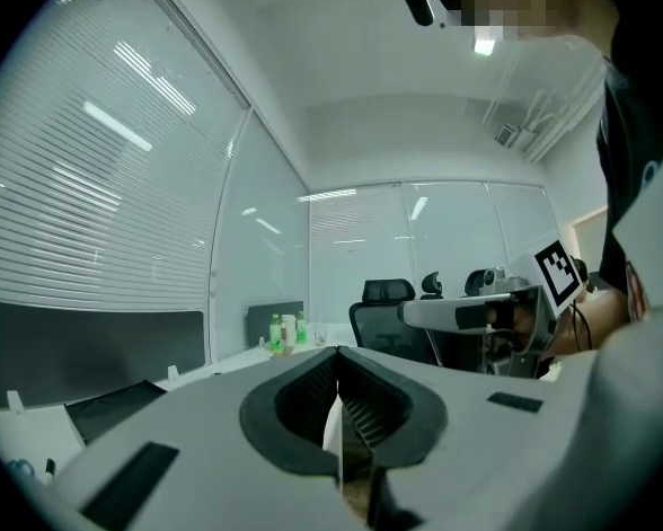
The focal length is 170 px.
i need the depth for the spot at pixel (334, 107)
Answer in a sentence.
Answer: The camera depth at the spot at pixel (334, 107) is 218 cm.
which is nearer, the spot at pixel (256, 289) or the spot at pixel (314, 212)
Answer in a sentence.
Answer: Between the spot at pixel (256, 289) and the spot at pixel (314, 212), the one that comes first in depth is the spot at pixel (256, 289).
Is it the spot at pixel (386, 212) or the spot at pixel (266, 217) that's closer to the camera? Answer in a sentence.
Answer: From the camera's viewpoint, the closer of the spot at pixel (386, 212) and the spot at pixel (266, 217) is the spot at pixel (266, 217).
